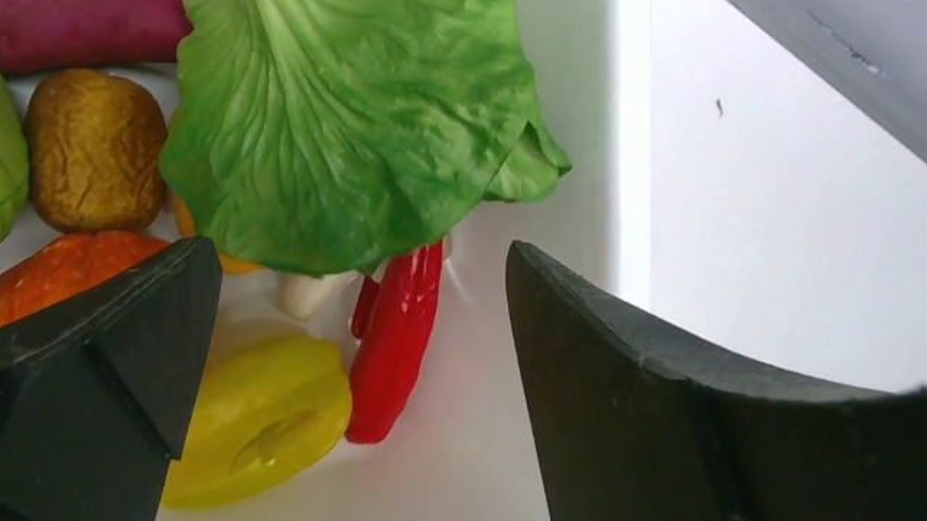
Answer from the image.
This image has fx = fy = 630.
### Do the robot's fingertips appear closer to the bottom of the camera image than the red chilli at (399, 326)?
no

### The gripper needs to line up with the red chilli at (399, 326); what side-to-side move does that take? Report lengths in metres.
right 0.013

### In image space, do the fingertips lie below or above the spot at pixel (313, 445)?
above

